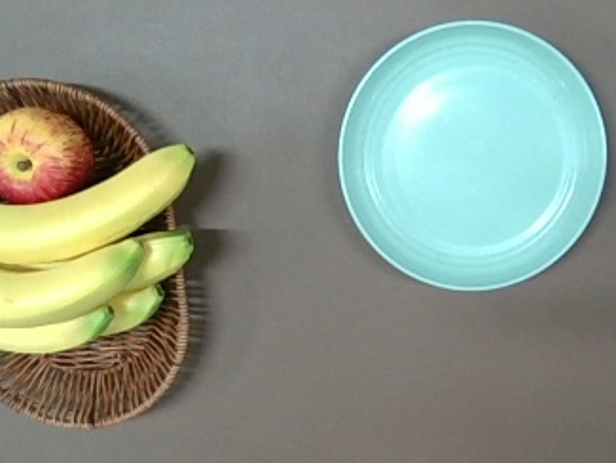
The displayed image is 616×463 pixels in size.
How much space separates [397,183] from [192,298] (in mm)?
198

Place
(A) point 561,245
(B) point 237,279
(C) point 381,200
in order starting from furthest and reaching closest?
(B) point 237,279 → (C) point 381,200 → (A) point 561,245

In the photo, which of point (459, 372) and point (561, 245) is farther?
point (459, 372)

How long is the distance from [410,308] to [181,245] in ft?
0.60

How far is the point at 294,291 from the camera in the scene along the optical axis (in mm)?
611

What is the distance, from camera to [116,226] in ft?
1.80

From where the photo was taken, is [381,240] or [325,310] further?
[325,310]

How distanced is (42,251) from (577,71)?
0.40m

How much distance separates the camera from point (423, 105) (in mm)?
560

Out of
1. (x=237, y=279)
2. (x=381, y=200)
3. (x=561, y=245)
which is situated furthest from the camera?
(x=237, y=279)

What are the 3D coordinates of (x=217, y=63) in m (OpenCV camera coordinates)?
(-0.067, -0.128, 0.592)

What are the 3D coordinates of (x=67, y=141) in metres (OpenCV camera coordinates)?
(-0.168, -0.063, 0.563)

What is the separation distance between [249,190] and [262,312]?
10.1 cm

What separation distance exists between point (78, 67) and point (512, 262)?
37.0cm

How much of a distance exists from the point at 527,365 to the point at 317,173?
0.756ft

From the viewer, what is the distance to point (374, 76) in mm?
547

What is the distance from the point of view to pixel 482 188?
0.56 m

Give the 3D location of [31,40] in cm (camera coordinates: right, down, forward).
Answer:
(-21.0, -14.6, 62.0)

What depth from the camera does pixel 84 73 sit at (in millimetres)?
616

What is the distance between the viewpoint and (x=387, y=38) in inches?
22.10

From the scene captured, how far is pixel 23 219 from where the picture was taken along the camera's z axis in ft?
1.82

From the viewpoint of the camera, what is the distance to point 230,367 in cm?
63.5

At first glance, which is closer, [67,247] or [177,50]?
[67,247]
